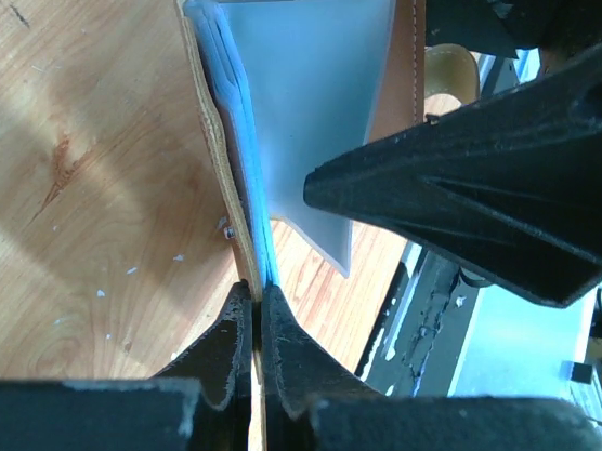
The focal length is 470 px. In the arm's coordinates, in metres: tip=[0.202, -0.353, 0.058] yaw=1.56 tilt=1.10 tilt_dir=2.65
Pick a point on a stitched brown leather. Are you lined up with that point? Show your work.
Stitched brown leather: pixel (398, 111)
Spot straight below the gripper: (173, 282)
Gap right in the image ≈ 0.045 m
Gap up in the image ≈ 0.063 m
Image right, in the arm's axes = (cos(yaw), sin(yaw)) = (cos(1.56), sin(1.56)) = (0.011, 1.000)
Image up, in the arm's axes = (-sin(yaw), cos(yaw)) = (-1.000, 0.011)
Move = gap right * image right + gap up * image up = 0.045 * (0.011, 1.000) + 0.063 * (-1.000, 0.011) = (-0.063, 0.046) m
Goal = tip + move = (0.202, -0.353) + (-0.063, 0.046) = (0.139, -0.307) m
Distance to move = sqrt((-0.063)^2 + 0.046^2) = 0.078 m
Lined up (within 0.02 m)? 0.078 >= 0.02, so no
